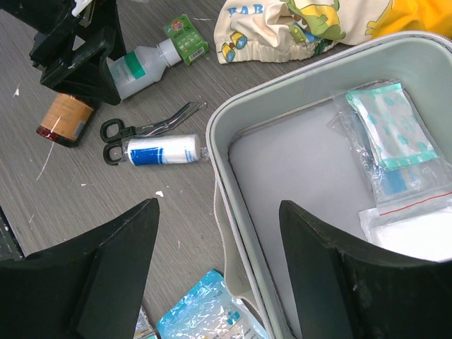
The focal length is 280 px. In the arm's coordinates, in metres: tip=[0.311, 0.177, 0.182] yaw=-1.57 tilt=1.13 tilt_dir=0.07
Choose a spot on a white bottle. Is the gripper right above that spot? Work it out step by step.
White bottle: pixel (142, 67)
Where the gripper would land: (234, 218)
Gap right in the picture ≈ -0.115 m
Gap up in the picture ≈ 0.186 m
Picture right, in the arm's axes = (cos(yaw), sin(yaw)) = (cos(-1.57), sin(-1.57)) = (0.001, -1.000)
Picture up, in the arm's axes = (-sin(yaw), cos(yaw)) = (1.000, 0.001)
Move = gap right × picture right + gap up × picture up = -0.115 × (0.001, -1.000) + 0.186 × (1.000, 0.001) = (0.186, 0.115) m
Goal = tip + move = (0.311, 0.177) + (0.186, 0.115) = (0.497, 0.292) m
Length of the move = √(0.186² + 0.115²) = 0.219 m
Lined up (within 0.02 m)? 0.219 ≥ 0.02, so no
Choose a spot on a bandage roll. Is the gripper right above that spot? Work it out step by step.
Bandage roll: pixel (171, 148)
Where the gripper would land: (234, 218)
Gap right in the picture ≈ -0.076 m
Gap up in the picture ≈ 0.083 m
Picture right, in the arm's axes = (cos(yaw), sin(yaw)) = (cos(-1.57), sin(-1.57)) = (0.001, -1.000)
Picture up, in the arm's axes = (-sin(yaw), cos(yaw)) = (1.000, 0.001)
Move = gap right × picture right + gap up × picture up = -0.076 × (0.001, -1.000) + 0.083 × (1.000, 0.001) = (0.083, 0.076) m
Goal = tip + move = (0.311, 0.177) + (0.083, 0.076) = (0.394, 0.253) m
Length of the move = √(0.083² + 0.076²) = 0.113 m
Lined up (within 0.02 m)? 0.113 ≥ 0.02, so no
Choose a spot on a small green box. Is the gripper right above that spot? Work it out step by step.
Small green box: pixel (191, 45)
Where the gripper would land: (234, 218)
Gap right in the picture ≈ -0.059 m
Gap up in the picture ≈ 0.220 m
Picture right, in the arm's axes = (cos(yaw), sin(yaw)) = (cos(-1.57), sin(-1.57)) = (0.001, -1.000)
Picture up, in the arm's axes = (-sin(yaw), cos(yaw)) = (1.000, 0.001)
Move = gap right × picture right + gap up × picture up = -0.059 × (0.001, -1.000) + 0.220 × (1.000, 0.001) = (0.220, 0.059) m
Goal = tip + move = (0.311, 0.177) + (0.220, 0.059) = (0.531, 0.236) m
Length of the move = √(0.220² + 0.059²) = 0.228 m
Lined up (within 0.02 m)? 0.228 ≥ 0.02, so no
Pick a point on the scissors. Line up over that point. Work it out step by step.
Scissors: pixel (114, 141)
Where the gripper would land: (234, 218)
Gap right in the picture ≈ -0.165 m
Gap up in the picture ≈ 0.107 m
Picture right, in the arm's axes = (cos(yaw), sin(yaw)) = (cos(-1.57), sin(-1.57)) = (0.001, -1.000)
Picture up, in the arm's axes = (-sin(yaw), cos(yaw)) = (1.000, 0.001)
Move = gap right × picture right + gap up × picture up = -0.165 × (0.001, -1.000) + 0.107 × (1.000, 0.001) = (0.107, 0.165) m
Goal = tip + move = (0.311, 0.177) + (0.107, 0.165) = (0.418, 0.342) m
Length of the move = √(0.107² + 0.165²) = 0.197 m
Lined up before the move (within 0.02 m)? 0.197 ≥ 0.02, so no
